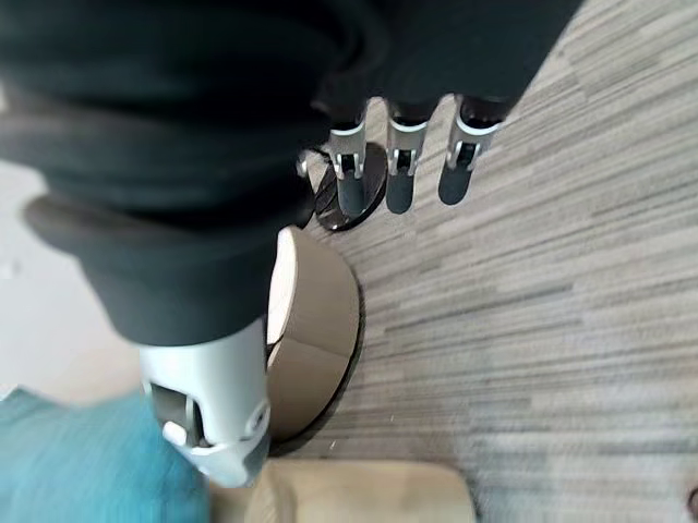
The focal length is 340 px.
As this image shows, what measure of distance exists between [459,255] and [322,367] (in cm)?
41.4

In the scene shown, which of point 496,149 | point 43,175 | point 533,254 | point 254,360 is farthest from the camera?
point 496,149

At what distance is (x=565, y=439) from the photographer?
559mm

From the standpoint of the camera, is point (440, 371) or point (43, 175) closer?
point (43, 175)

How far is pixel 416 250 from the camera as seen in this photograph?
89.0cm

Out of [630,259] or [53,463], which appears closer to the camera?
[53,463]

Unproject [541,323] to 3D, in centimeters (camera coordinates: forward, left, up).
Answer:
(64.2, -38.6, -8.2)

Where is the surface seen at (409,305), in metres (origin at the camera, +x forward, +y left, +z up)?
(0.846, -0.187, -0.066)

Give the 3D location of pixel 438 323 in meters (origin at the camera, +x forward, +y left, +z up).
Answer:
(0.779, -0.238, -0.100)

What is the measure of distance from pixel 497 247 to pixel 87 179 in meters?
0.803

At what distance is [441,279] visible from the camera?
0.812 metres

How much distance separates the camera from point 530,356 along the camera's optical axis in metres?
0.635

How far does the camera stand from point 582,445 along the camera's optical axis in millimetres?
542

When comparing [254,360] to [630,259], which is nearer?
[254,360]

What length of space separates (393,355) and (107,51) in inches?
32.88

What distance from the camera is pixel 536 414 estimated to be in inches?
23.55

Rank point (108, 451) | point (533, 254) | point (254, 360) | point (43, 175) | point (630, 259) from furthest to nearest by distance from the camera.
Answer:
point (533, 254) > point (630, 259) > point (108, 451) > point (254, 360) > point (43, 175)

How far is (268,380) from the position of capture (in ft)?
2.350

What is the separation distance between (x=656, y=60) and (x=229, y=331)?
3.223 feet

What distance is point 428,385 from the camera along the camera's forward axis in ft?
2.448

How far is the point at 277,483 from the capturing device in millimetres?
337

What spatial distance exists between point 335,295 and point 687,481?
672 mm

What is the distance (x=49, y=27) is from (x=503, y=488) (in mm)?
748
